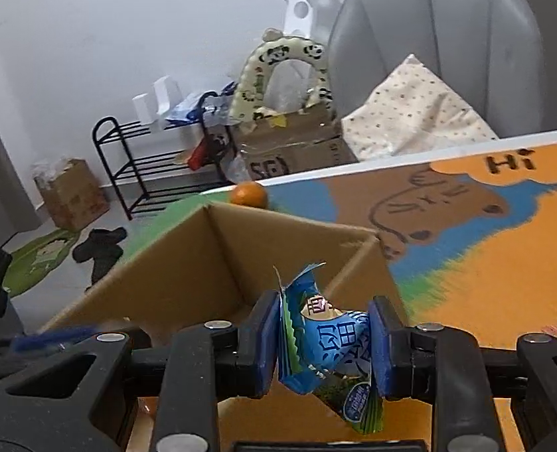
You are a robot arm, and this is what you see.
The camera is separated from pixel [463, 242] by 403 mm.
In this photo, of pixel [411, 180] and pixel [93, 375], the one closer to the camera is pixel [93, 375].
Pixel [241, 357] and pixel [241, 96] are 1710 mm apart.
In this image, pixel [139, 133] is behind pixel [392, 250] by roughly 1844 mm.
The distance from the camera to pixel [241, 96] is 1735 mm.
Pixel [241, 357] has a depth from the camera of 100 mm.
